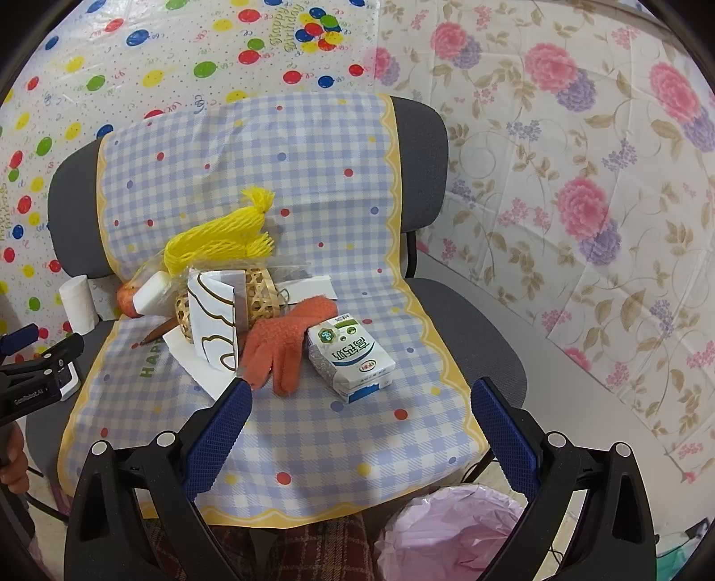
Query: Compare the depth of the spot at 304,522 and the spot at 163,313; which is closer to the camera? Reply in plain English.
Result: That would be the spot at 304,522.
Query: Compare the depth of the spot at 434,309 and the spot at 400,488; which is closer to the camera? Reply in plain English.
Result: That would be the spot at 400,488.
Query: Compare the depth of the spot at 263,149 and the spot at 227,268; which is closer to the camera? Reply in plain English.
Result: That would be the spot at 227,268.
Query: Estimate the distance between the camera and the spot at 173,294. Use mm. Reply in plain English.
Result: The camera is 294 millimetres from the spot at 173,294.
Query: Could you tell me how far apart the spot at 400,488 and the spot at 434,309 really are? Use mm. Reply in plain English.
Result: Approximately 291 millimetres.
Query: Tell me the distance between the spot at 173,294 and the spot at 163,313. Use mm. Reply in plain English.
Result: Looks like 72 millimetres.
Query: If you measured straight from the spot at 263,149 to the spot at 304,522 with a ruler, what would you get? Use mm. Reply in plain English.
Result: About 530 millimetres, straight-line.
